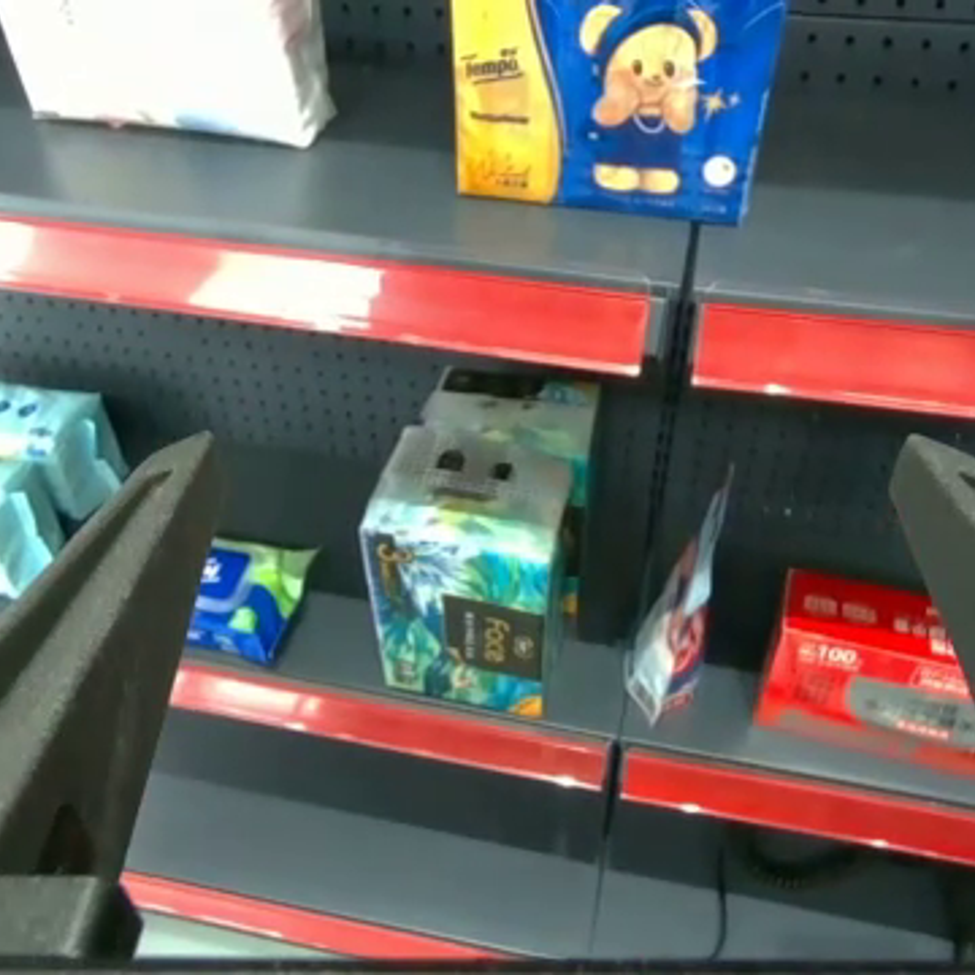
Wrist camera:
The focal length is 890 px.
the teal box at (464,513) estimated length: 212 mm
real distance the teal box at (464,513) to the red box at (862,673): 312 mm
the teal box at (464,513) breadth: 137 mm
